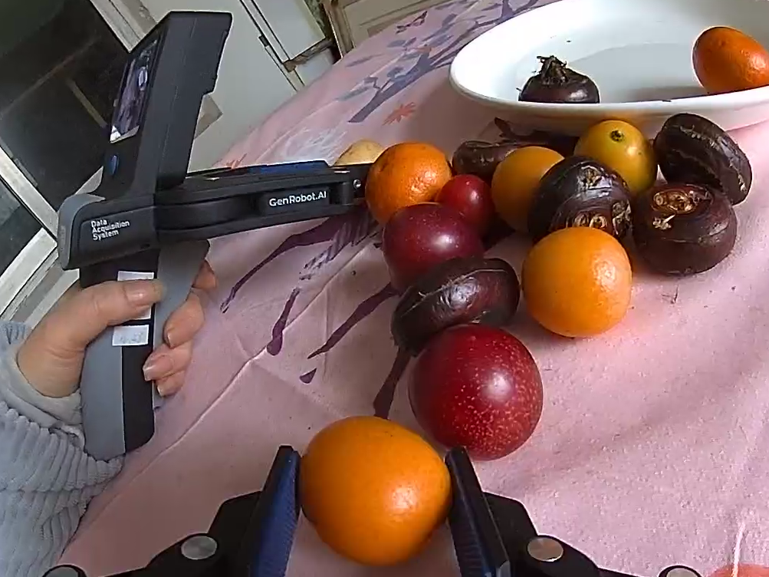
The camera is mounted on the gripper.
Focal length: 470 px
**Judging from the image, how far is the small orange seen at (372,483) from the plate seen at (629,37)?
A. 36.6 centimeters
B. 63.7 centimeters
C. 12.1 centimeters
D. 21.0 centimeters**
A

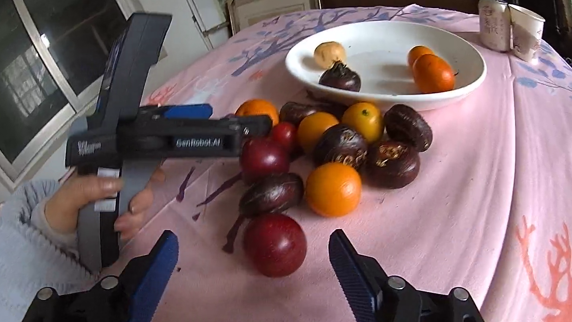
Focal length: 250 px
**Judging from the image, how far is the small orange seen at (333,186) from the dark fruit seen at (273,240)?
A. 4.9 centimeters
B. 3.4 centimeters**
A

